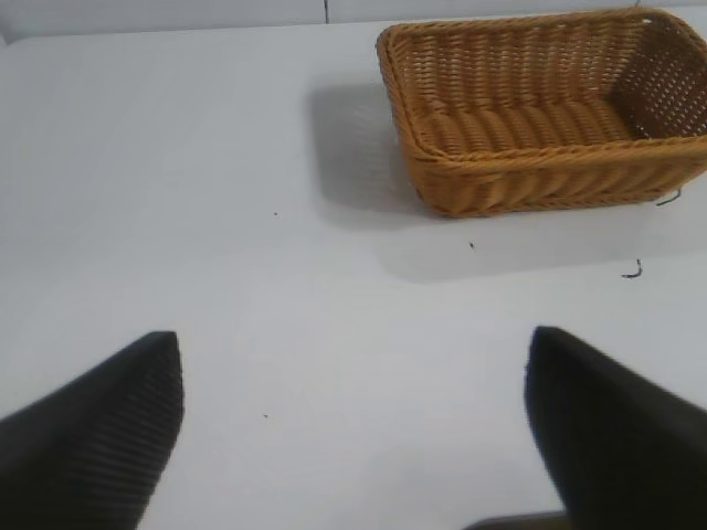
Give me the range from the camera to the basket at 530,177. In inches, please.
Approximately 15.2 inches.

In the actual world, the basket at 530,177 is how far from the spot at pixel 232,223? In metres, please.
Approximately 0.218 metres.

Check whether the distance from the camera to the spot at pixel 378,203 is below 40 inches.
Yep.

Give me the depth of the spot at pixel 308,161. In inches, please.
Approximately 18.9 inches.

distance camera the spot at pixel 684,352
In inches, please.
Approximately 15.0 inches.

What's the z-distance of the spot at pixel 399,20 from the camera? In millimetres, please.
Approximately 628 millimetres.

